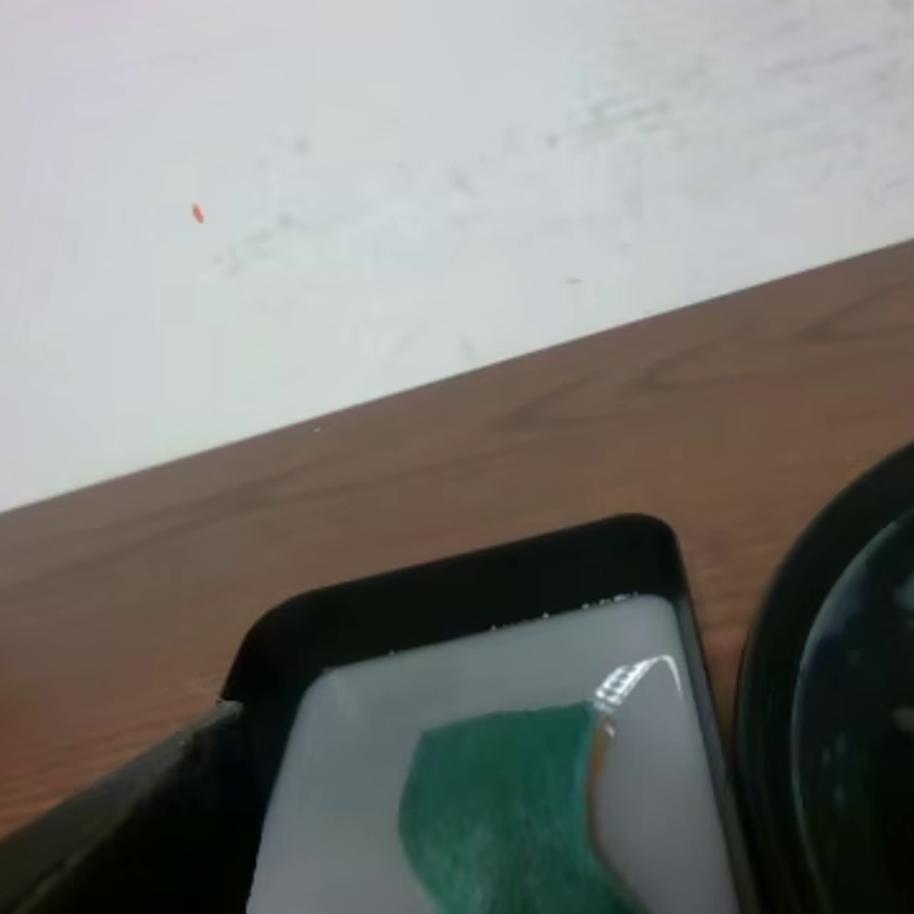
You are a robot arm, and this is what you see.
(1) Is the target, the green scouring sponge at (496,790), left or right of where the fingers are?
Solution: Left.
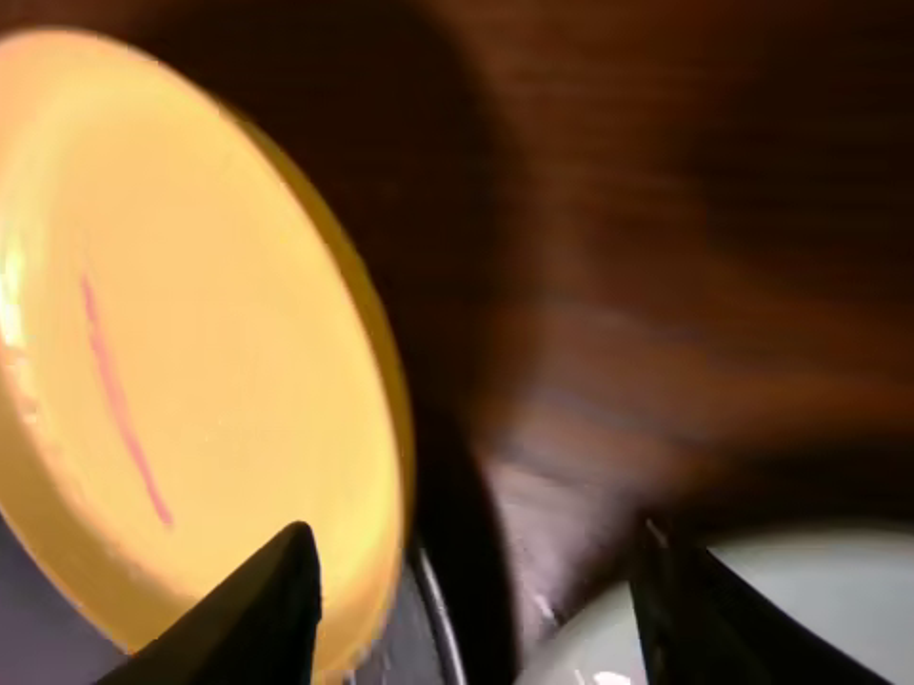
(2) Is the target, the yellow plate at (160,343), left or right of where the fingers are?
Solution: Left.
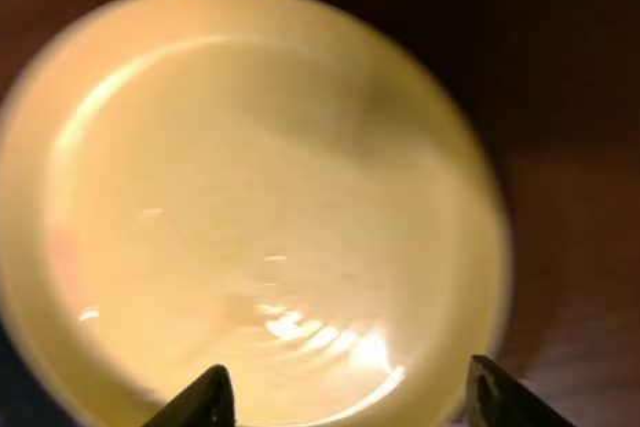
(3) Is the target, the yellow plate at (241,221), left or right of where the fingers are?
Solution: Left.
